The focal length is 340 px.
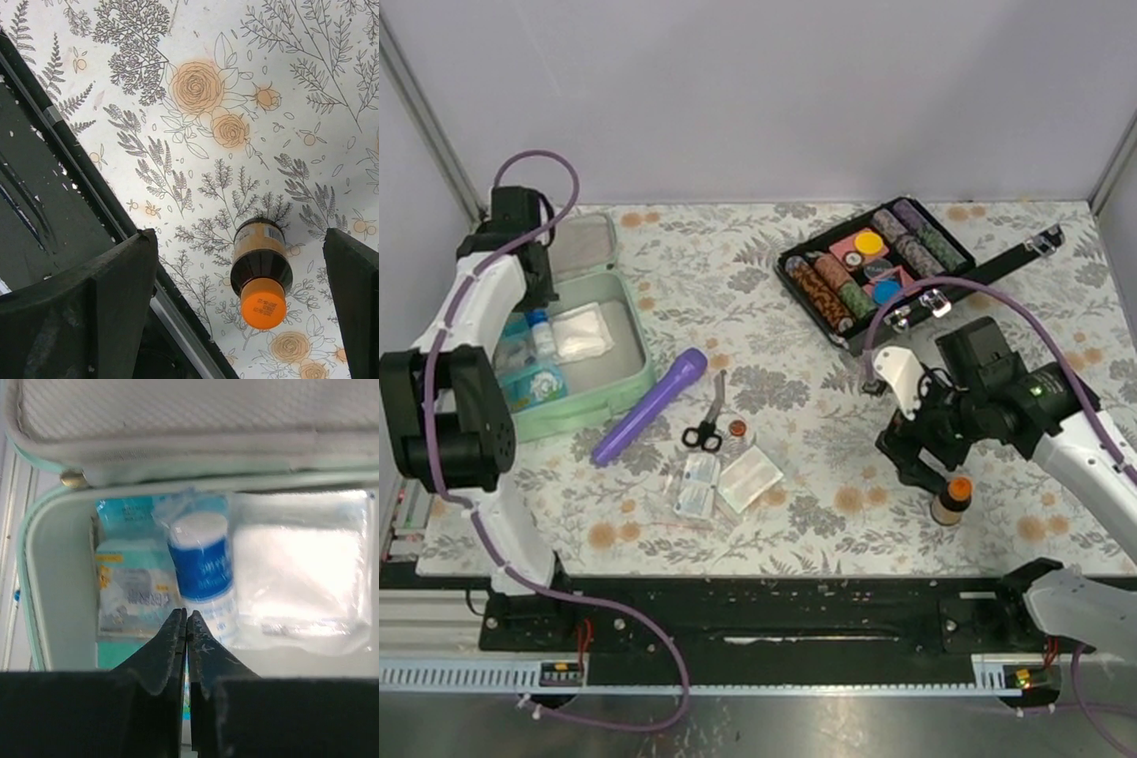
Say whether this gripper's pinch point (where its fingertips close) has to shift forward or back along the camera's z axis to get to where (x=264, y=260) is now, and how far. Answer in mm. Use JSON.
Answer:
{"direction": "forward", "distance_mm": 80}

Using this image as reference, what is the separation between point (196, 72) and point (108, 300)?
8.15 inches

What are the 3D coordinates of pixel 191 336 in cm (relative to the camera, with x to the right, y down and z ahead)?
(0.3, 14.7, 34.2)

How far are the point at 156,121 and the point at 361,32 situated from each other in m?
0.169

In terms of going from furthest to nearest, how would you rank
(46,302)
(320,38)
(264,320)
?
(320,38)
(264,320)
(46,302)

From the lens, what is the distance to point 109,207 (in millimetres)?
315

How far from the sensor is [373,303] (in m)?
0.085

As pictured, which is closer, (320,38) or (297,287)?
(320,38)

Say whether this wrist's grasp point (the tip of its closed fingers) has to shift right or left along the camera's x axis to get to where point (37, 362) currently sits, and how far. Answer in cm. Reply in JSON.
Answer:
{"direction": "left", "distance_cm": 5.1}

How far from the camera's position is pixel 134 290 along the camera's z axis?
0.121 meters

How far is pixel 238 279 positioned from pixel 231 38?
175 mm

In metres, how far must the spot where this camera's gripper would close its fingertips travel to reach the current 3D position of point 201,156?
0.145

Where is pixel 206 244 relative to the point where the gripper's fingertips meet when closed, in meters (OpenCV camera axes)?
(-0.006, 0.029, 0.159)

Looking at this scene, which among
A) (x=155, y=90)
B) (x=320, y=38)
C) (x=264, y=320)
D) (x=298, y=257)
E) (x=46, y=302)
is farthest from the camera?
(x=298, y=257)

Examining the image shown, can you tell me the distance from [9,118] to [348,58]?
27.3 centimetres

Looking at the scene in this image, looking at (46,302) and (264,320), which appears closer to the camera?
(46,302)

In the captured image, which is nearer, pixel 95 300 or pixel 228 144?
pixel 95 300

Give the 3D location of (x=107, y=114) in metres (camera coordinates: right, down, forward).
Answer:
(-0.064, -0.060, 0.287)

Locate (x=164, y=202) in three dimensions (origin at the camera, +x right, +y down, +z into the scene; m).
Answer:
(-0.020, 0.011, 0.301)

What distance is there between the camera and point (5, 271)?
1.130 feet

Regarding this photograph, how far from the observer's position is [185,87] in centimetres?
26.9

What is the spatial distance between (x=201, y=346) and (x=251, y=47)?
0.283 metres

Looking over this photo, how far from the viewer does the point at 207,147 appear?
0.920ft

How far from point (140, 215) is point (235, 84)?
0.137 metres

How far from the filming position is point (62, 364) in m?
0.076

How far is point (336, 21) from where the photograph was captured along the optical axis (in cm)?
23.6

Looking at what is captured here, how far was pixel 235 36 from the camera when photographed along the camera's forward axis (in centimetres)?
25.2
